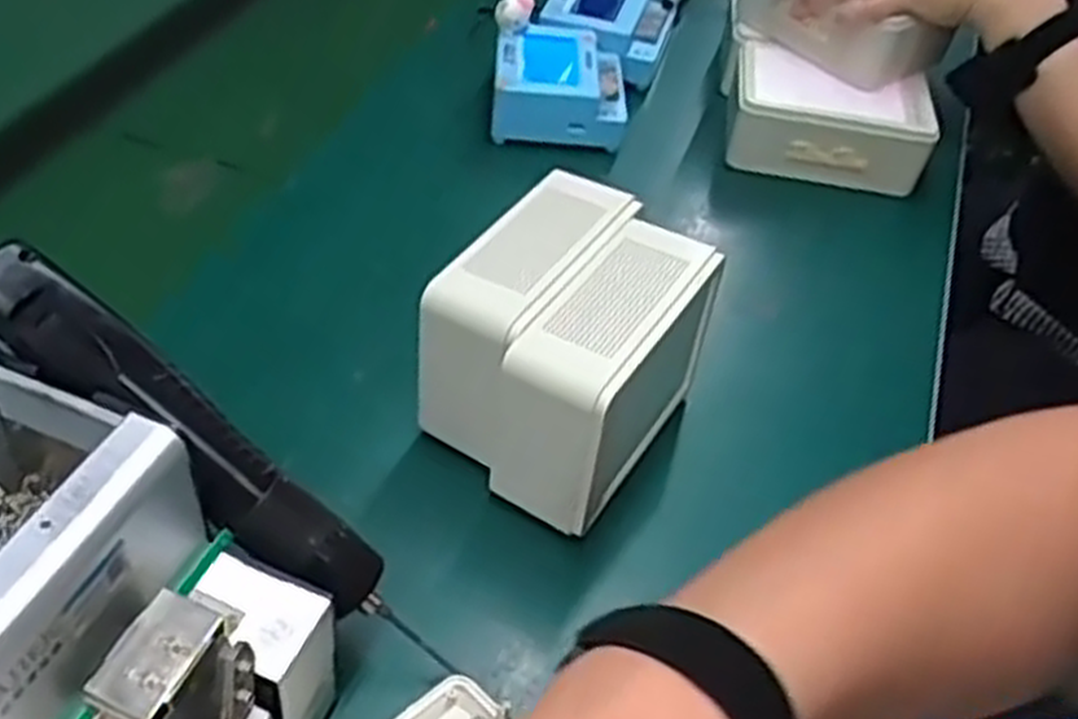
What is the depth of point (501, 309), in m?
0.523
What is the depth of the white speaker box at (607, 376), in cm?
52.3
